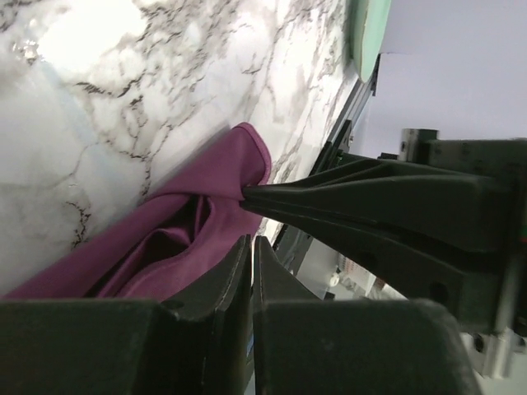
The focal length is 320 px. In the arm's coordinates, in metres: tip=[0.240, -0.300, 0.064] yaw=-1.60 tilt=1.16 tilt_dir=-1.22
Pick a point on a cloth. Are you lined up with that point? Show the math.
Cloth: pixel (154, 253)
Spot straight below the gripper: (251, 242)
Error right in the image: about -0.023 m
Error up in the image: about -0.003 m
Image right, in the arm's axes = (cos(yaw), sin(yaw)) = (cos(-1.60), sin(-1.60)) = (-0.029, -1.000)
Image up, in the arm's axes = (-sin(yaw), cos(yaw)) = (1.000, -0.029)
Move = error right * image right + error up * image up = -0.023 * (-0.029, -1.000) + (-0.003) * (1.000, -0.029) = (-0.002, 0.023) m
Target = tip + move = (0.240, -0.300) + (-0.002, 0.023) = (0.238, -0.277) m
Length of the move = sqrt((-0.002)^2 + 0.023^2) = 0.023 m
Lined up (within 0.02 m)? 0.023 >= 0.02, so no
